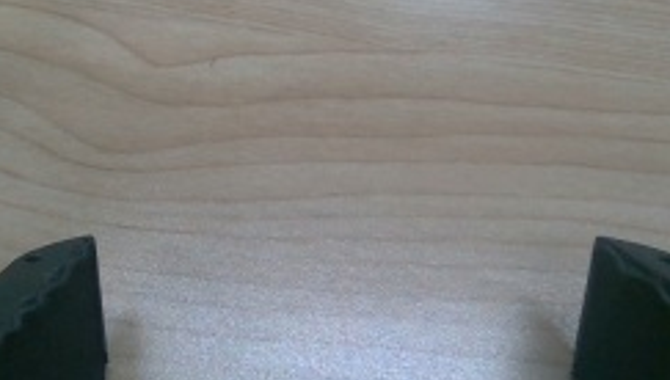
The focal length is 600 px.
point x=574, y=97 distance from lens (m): 0.138
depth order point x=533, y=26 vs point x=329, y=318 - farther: point x=533, y=26
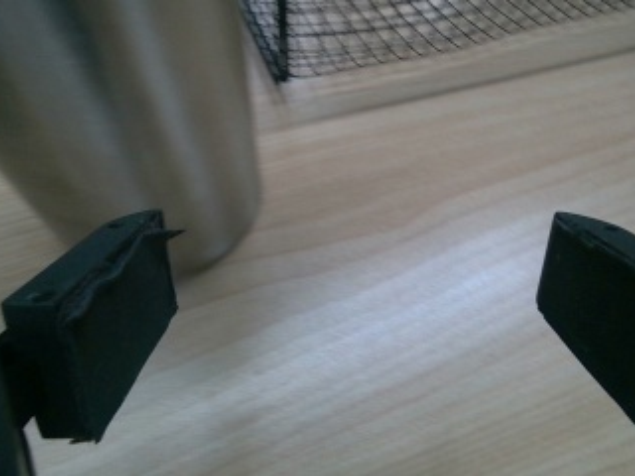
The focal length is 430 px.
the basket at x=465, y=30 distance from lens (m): 0.270
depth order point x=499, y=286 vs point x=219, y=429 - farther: point x=499, y=286
